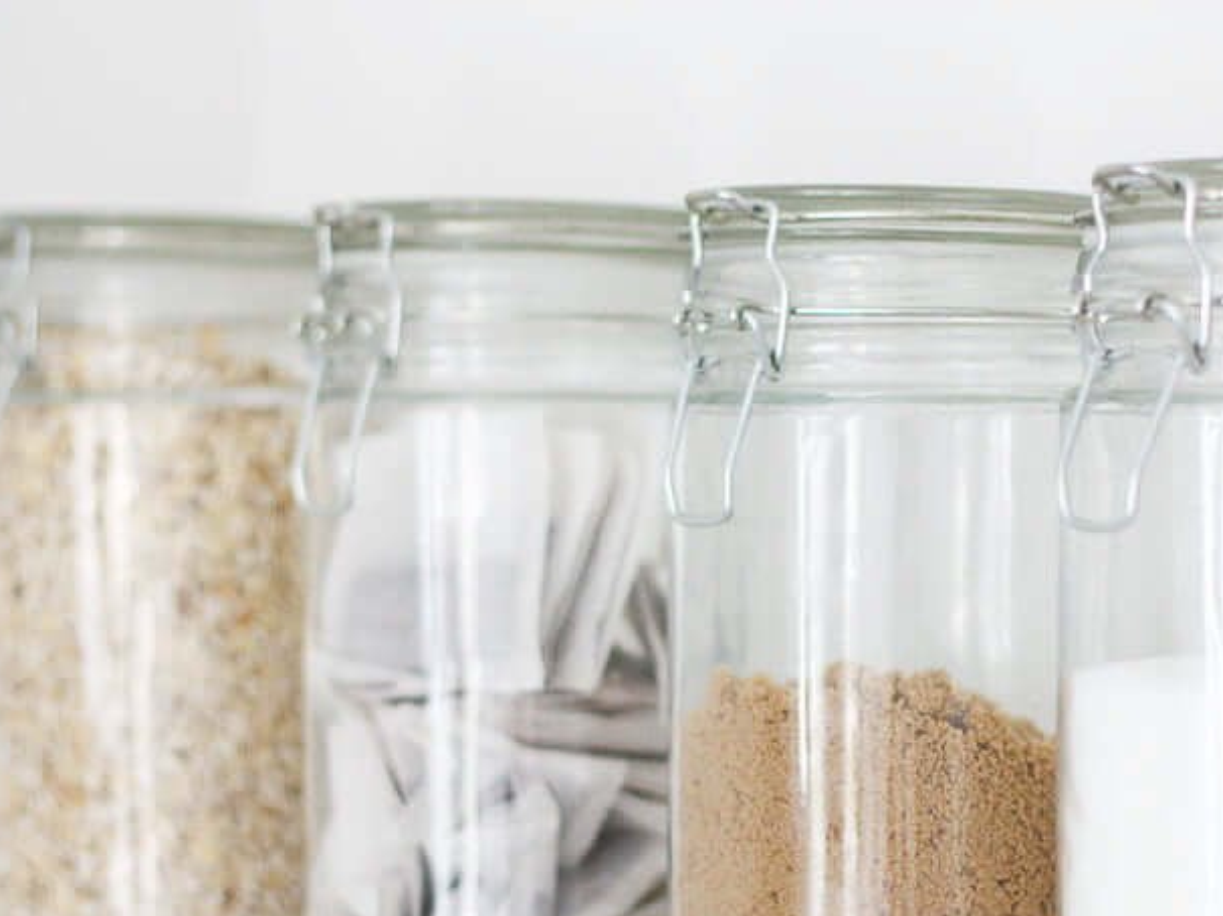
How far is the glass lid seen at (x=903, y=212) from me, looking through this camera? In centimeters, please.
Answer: 103.7
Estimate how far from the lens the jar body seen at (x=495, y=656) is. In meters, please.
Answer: 1.116
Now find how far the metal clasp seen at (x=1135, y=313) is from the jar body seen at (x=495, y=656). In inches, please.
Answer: 8.2
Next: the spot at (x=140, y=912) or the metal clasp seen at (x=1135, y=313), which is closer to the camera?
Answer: metal clasp seen at (x=1135, y=313)
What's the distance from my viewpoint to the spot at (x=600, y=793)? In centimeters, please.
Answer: 112.2
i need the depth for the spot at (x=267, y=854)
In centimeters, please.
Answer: 120.1
